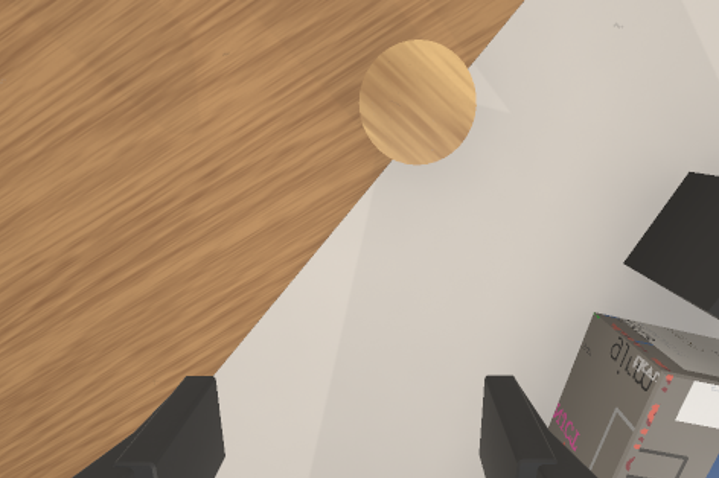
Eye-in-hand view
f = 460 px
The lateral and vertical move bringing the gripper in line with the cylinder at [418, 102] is 0.7 inches to the right and 3.3 inches up.
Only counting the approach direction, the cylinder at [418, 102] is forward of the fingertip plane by 0.9 inches.
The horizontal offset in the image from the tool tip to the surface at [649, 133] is 3.9 inches to the right.
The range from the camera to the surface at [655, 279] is 5.9 inches.
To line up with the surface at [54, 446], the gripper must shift left.
